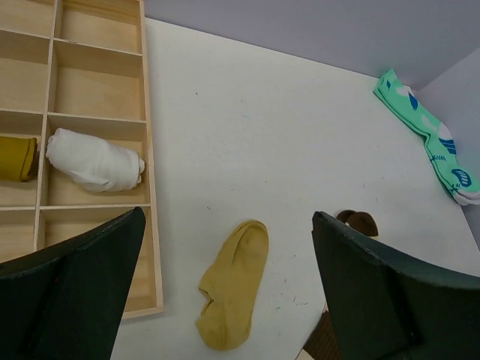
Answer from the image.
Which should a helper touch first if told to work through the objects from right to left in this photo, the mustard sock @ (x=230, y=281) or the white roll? the mustard sock
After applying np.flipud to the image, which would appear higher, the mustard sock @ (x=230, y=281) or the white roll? the mustard sock
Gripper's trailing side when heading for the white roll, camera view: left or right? right
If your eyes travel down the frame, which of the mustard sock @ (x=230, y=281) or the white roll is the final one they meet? the mustard sock
